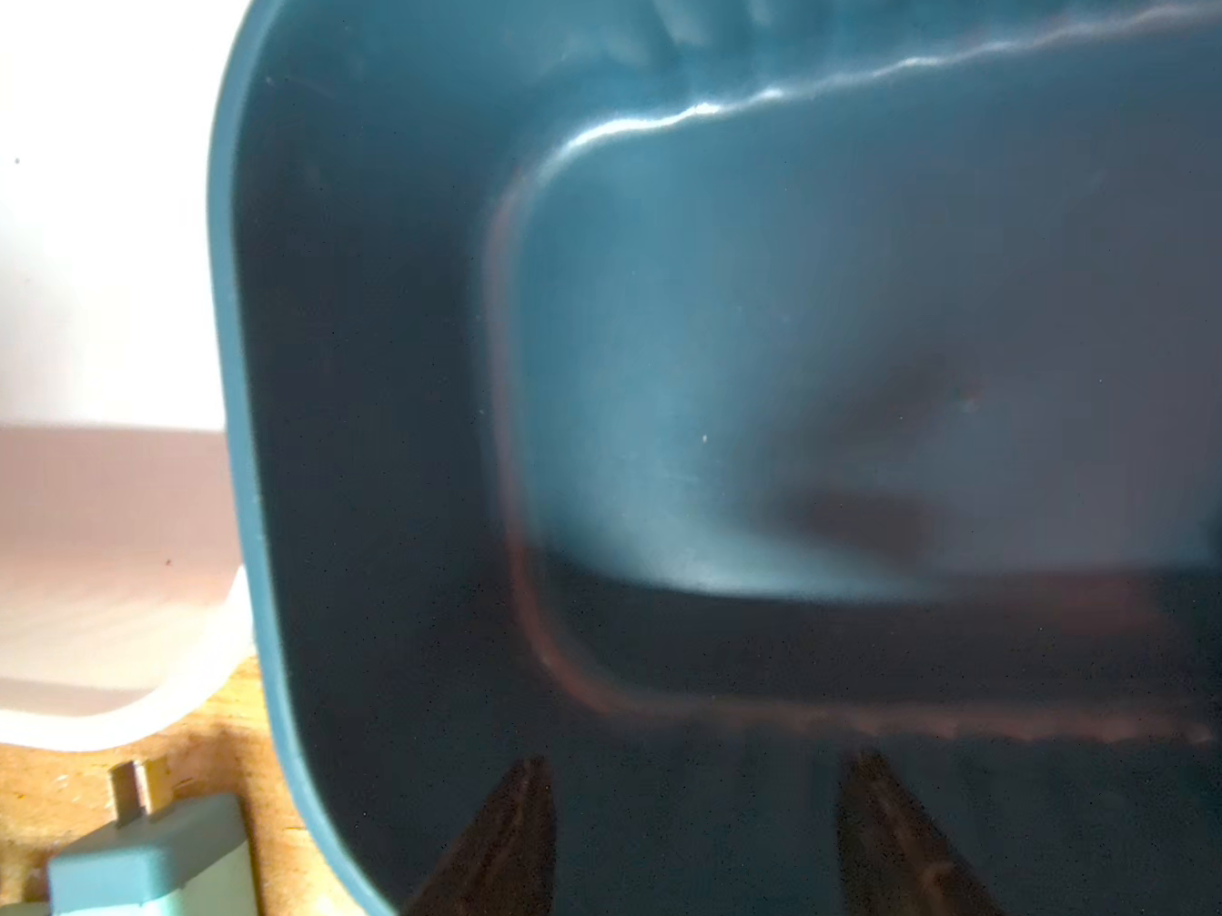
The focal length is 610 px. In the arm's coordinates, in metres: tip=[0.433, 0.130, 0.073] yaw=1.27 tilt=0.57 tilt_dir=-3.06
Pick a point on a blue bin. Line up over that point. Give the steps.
Blue bin: at (849, 303)
Where the gripper would land: (747, 681)
Gap right in the image: about 0.024 m
Gap up in the image: about 0.082 m
Image right, in the arm's axes = (cos(yaw), sin(yaw)) = (cos(1.27), sin(1.27)) = (0.296, 0.955)
Image up, in the arm's axes = (-sin(yaw), cos(yaw)) = (-0.955, 0.296)
Move = gap right * image right + gap up * image up = 0.024 * (0.296, 0.955) + 0.082 * (-0.955, 0.296) = (-0.071, 0.047) m
Goal = tip + move = (0.433, 0.130) + (-0.071, 0.047) = (0.362, 0.177) m
Length of the move = sqrt((-0.071)^2 + 0.047^2) = 0.085 m
Lined up before moving (within 0.02 m)? 0.085 >= 0.02, so no
